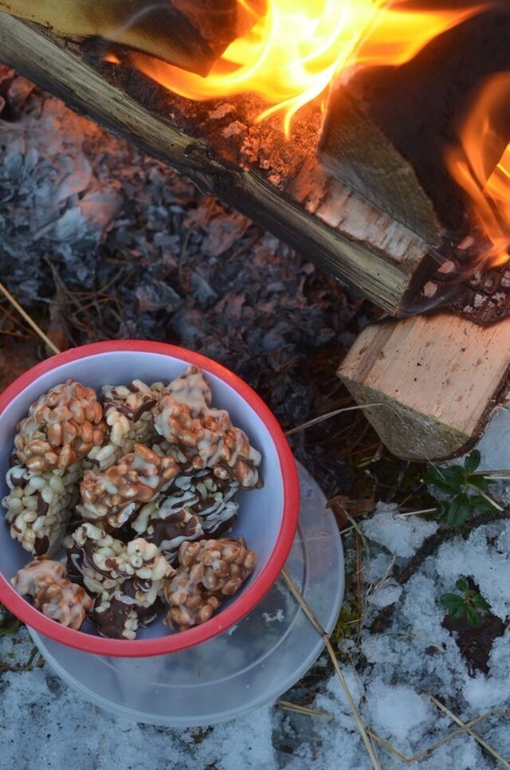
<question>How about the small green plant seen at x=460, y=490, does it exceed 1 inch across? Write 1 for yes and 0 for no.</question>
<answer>1</answer>
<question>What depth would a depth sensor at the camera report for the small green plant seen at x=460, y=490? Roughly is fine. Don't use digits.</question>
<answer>twenty-six inches</answer>
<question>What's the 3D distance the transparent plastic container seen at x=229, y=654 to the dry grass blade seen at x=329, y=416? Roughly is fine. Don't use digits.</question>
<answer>five inches</answer>
